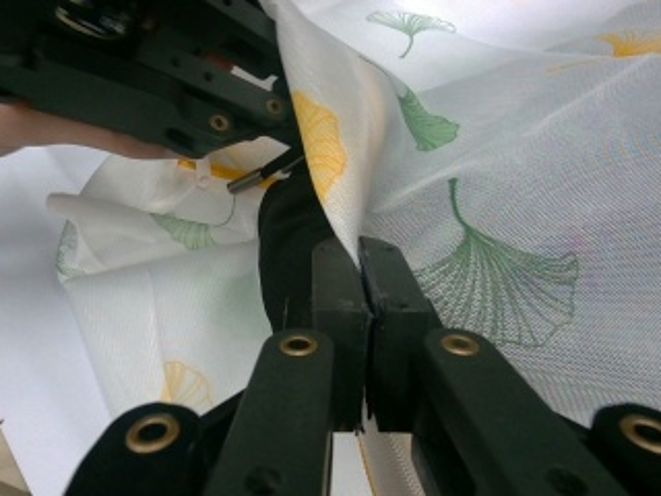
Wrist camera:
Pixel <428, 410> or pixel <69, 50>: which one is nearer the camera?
Pixel <428, 410>
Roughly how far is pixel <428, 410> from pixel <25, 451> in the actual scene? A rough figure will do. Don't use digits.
Twenty centimetres
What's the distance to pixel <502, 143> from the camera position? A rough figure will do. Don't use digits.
Twenty-three centimetres
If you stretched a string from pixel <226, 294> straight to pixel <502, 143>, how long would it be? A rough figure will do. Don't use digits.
Sixteen centimetres
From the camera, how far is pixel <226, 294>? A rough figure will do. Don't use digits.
Twenty-two centimetres
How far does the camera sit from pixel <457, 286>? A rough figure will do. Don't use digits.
Twenty centimetres
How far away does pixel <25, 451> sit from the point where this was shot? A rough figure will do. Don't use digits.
Nineteen centimetres
